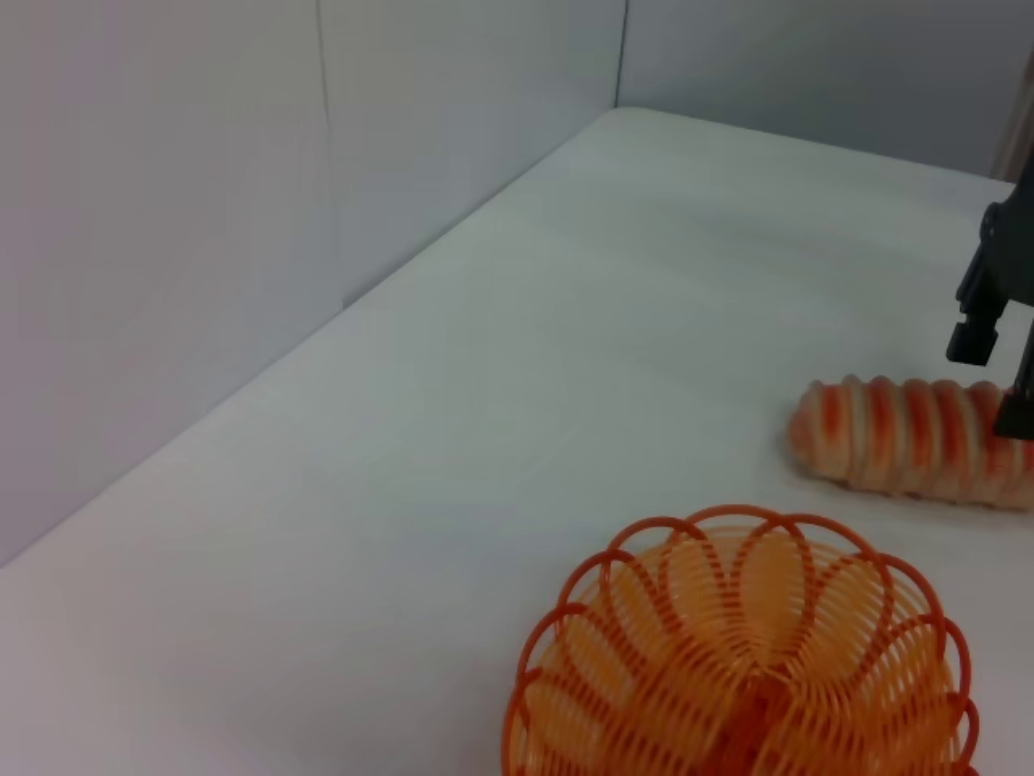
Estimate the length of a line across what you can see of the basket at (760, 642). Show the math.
Actual size ≈ 17.4 cm
Opposite edges: (527, 641), (963, 641)
Size in the image = 963 - 527 = 436 px
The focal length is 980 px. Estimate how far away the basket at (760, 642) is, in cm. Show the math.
Depth = focal length × actual size / size in the image = 980 × 17.4 / 436 = 39.1 cm
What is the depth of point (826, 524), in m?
0.439
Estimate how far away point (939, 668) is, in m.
0.376
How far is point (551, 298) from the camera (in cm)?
61.6
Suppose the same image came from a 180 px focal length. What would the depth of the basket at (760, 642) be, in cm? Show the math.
Depth = focal length × actual size / size in the image = 180 × 17.4 / 436 = 7.2 cm
